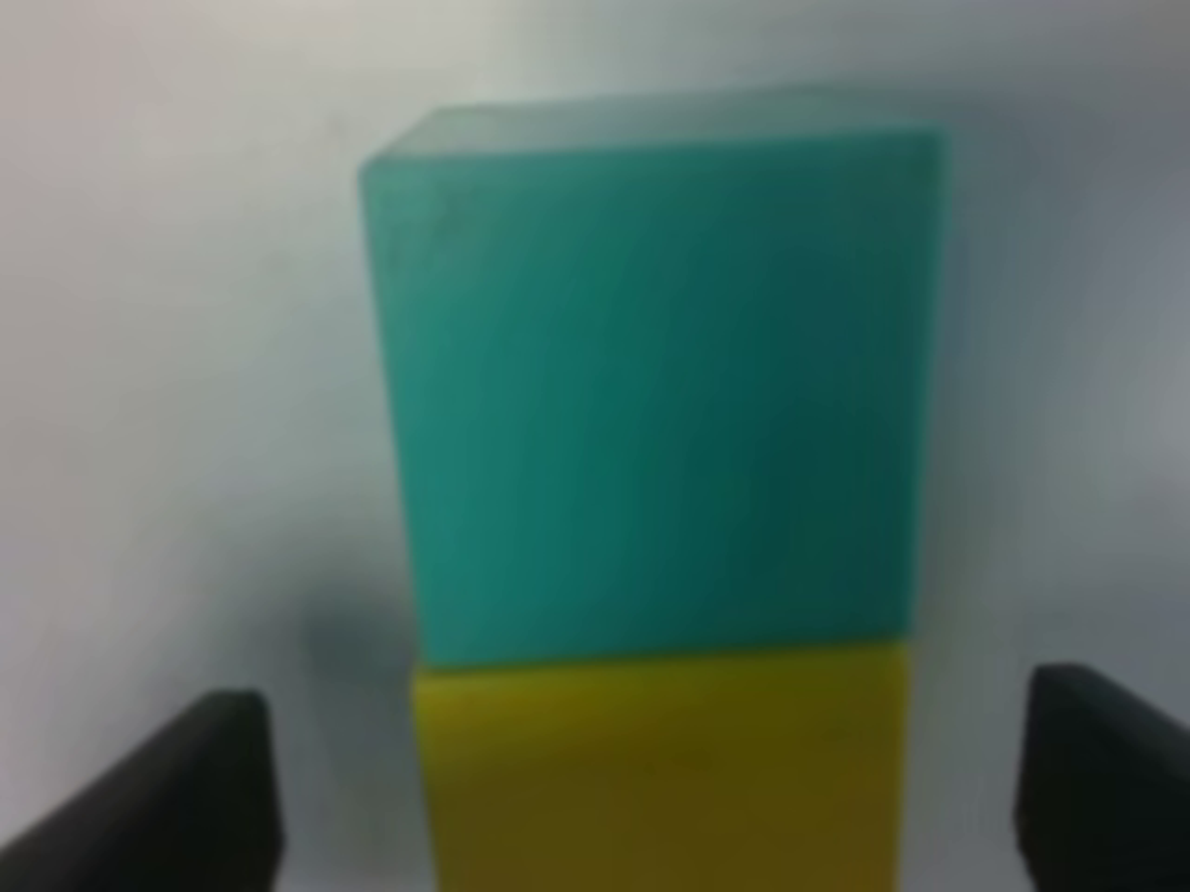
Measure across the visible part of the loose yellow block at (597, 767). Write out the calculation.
True span ≈ 4.2 cm
Edges: (423, 767), (900, 767)
Apparent span = 900 - 423 = 477 px
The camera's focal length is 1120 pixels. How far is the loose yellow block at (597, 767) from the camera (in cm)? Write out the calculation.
Depth = focal length * true span / apparent span = 1120 * 4.2 / 477 = 9.9 cm
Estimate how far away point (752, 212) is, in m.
0.083
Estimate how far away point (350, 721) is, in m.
0.136
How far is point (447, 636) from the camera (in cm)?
9.5
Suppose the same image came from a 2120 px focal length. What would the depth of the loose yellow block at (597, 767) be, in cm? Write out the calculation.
Depth = focal length * true span / apparent span = 2120 * 4.2 / 477 = 18.7 cm
